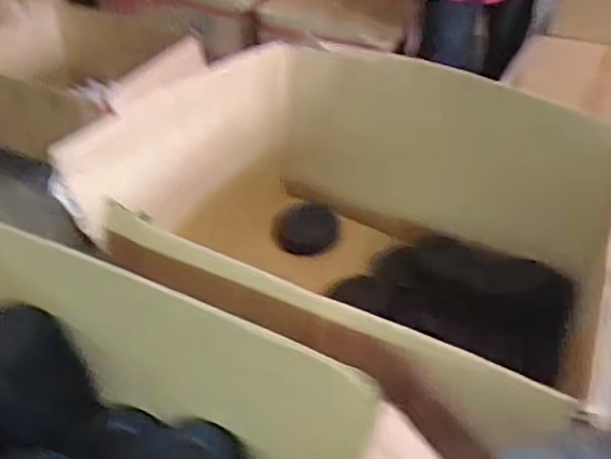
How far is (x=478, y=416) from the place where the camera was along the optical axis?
1.951ft

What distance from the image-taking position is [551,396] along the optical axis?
0.564 metres

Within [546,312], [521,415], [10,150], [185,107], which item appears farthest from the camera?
[10,150]

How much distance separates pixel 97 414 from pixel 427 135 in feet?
2.387

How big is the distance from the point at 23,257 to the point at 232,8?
1301mm

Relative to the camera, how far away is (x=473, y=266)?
1039 millimetres

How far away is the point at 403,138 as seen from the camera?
1142 millimetres

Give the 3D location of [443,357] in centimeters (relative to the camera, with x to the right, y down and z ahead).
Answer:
(13.6, 12.6, 59.7)

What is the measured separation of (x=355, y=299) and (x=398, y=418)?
0.506 meters

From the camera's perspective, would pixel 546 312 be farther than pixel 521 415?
Yes

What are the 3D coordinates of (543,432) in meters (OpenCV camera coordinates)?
(0.224, 0.191, 0.569)

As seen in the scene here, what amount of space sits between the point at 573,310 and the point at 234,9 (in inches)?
51.87

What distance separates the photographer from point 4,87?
1548 millimetres

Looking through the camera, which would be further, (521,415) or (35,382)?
(35,382)

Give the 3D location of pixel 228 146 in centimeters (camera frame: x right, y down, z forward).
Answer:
(-15.5, -16.8, 122.3)

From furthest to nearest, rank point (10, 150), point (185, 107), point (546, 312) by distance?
1. point (10, 150)
2. point (185, 107)
3. point (546, 312)

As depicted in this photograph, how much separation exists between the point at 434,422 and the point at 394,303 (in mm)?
407

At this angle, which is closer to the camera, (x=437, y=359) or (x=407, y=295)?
(x=437, y=359)

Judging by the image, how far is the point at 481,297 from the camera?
1.034 metres

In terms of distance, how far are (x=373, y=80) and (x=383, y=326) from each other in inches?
20.15

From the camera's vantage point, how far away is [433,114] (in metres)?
1.067

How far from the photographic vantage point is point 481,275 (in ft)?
3.402

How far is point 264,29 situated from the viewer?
6.028 ft
